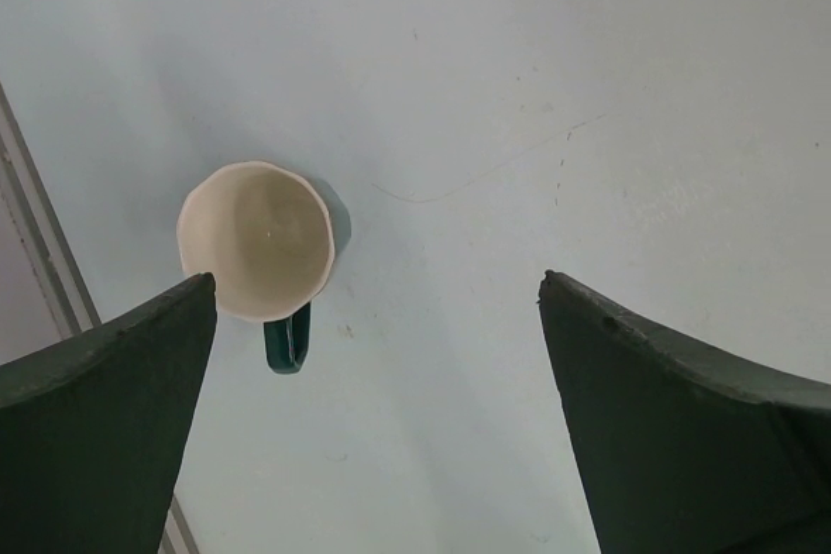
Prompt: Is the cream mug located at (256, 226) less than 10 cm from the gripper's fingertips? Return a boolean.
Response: false

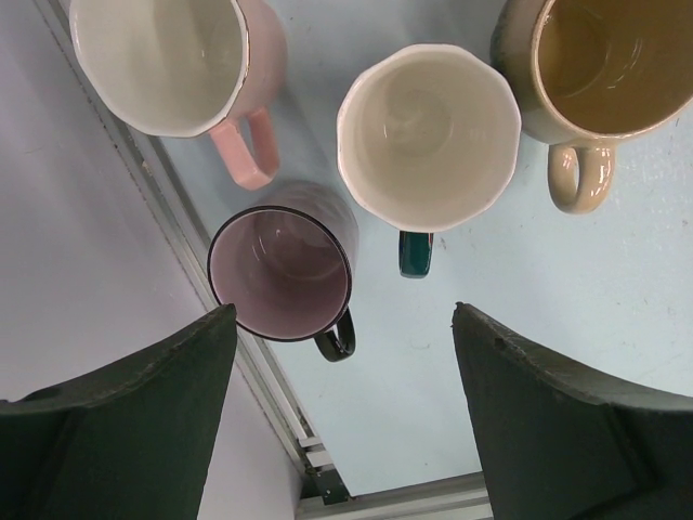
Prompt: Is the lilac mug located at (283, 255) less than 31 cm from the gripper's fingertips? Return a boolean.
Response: true

